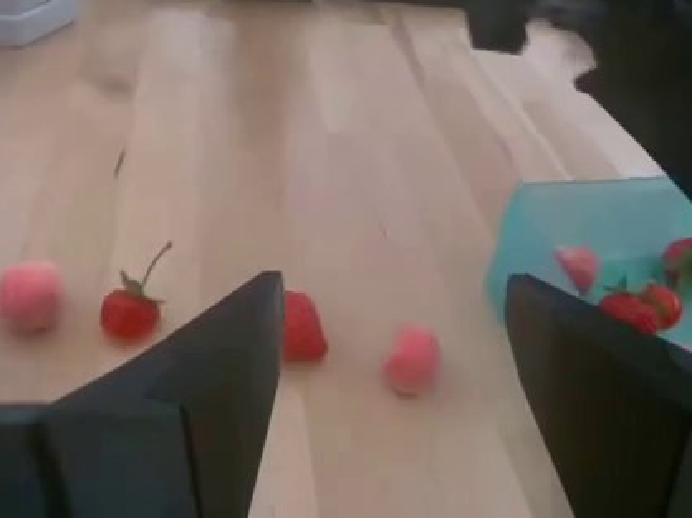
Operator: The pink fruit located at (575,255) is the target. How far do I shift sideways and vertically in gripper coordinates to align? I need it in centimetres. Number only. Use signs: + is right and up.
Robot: (+13.0, -7.7)
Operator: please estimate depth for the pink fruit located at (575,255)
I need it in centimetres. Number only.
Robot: 31.8
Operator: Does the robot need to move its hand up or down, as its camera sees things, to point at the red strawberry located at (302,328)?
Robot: down
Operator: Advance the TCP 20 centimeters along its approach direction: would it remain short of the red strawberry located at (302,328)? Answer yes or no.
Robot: No
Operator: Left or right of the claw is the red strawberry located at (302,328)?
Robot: left
